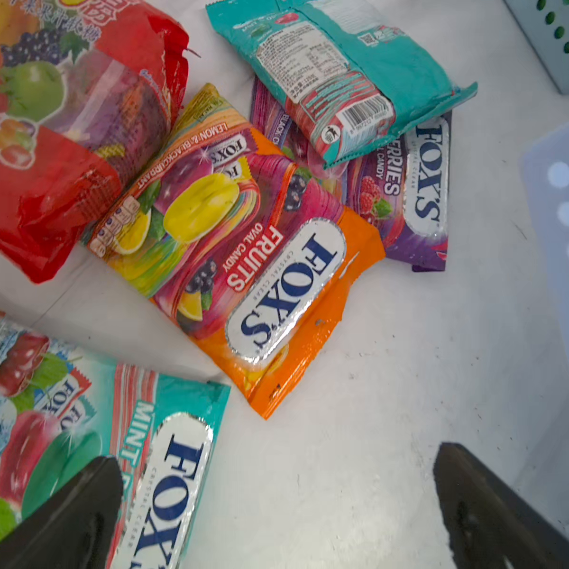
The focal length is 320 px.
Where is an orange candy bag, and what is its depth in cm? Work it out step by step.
Pixel: (229, 238)
Edge pixels: (146, 171), (331, 333)
Size in pixels = √((331 - 146)² + (333 - 171)²) = 246 px
Actual size ≈ 14.4 cm
Depth = focal length · actual size / size in pixels = 320 · 14.4 / 246 = 18.7 cm
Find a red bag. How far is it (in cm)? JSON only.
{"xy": [11, 109], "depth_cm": 15.9}
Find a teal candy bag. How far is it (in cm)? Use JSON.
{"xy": [359, 84], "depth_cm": 18.8}
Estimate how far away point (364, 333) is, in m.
0.22
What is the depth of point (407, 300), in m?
0.23
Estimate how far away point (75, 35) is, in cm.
16.8
